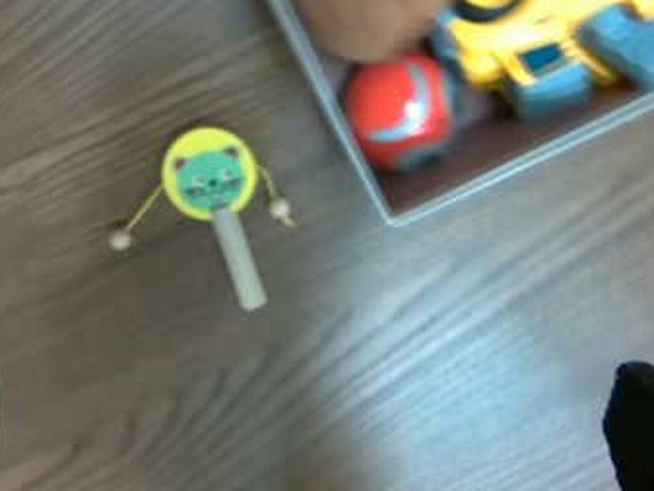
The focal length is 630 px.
Verify: TCP axis passes within 4.1 centimetres of the rattle drum at pixel (212, 177). True or false?

false

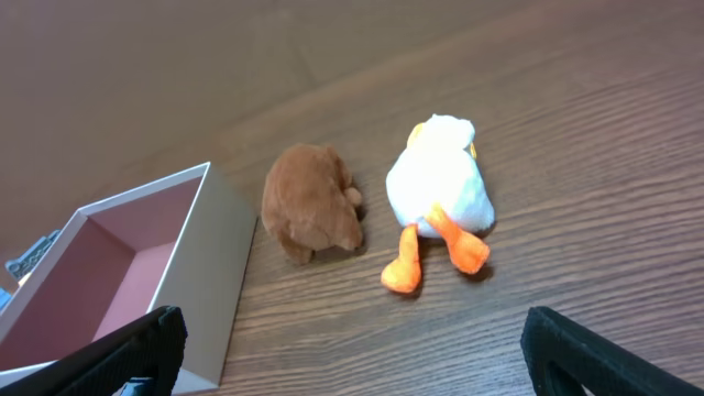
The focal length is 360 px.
Verify: TCP axis passes within 4.3 centimetres of the duck at pixel (440, 188). True or false?

false

